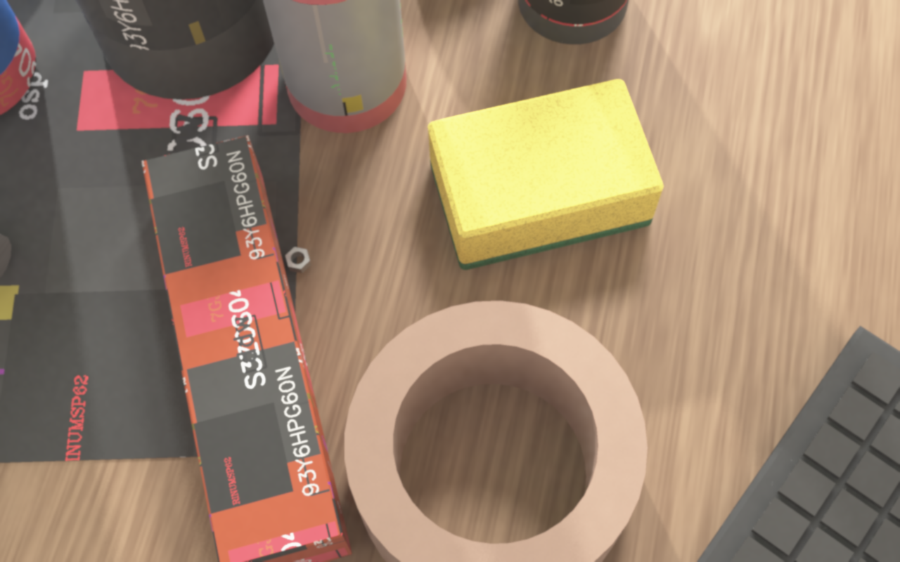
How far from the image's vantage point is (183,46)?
1.641ft

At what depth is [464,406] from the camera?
0.475m

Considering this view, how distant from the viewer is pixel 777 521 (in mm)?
437

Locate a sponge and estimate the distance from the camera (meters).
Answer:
(543, 173), 0.478 meters

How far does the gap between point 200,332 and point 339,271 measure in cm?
7.7

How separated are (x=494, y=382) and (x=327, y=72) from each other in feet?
0.491

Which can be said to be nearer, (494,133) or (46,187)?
(494,133)

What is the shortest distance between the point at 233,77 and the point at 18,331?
5.95 inches

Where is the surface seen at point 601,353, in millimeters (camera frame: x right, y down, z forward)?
(58, 27, 433)

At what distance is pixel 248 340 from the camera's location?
446mm

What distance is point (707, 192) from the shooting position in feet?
1.686

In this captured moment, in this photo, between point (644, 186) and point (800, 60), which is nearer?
point (644, 186)

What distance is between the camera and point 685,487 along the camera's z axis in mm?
460

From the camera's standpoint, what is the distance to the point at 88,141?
52.9 cm

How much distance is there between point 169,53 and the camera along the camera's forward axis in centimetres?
50.3

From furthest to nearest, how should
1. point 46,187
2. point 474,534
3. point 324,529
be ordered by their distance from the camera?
point 46,187
point 474,534
point 324,529

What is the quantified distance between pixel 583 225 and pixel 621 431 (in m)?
0.105

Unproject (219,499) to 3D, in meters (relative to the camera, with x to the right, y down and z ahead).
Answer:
(-0.086, 0.081, 0.421)
